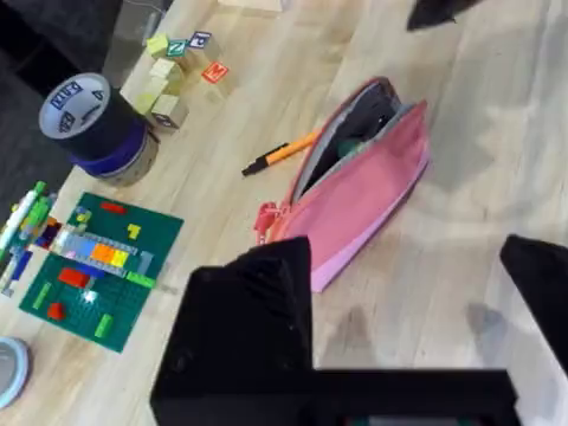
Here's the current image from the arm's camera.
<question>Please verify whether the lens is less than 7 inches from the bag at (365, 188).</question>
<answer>Nope.</answer>
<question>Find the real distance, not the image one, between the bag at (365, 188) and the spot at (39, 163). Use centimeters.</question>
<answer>About 191.9 centimeters apart.</answer>
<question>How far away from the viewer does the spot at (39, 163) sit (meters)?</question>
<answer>The depth is 1.931 meters.</answer>
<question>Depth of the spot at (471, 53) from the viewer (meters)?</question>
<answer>0.499 meters.</answer>
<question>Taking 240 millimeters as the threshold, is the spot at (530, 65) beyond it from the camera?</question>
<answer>Yep.</answer>
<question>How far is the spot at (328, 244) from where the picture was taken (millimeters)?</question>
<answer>It's about 399 millimeters away.</answer>
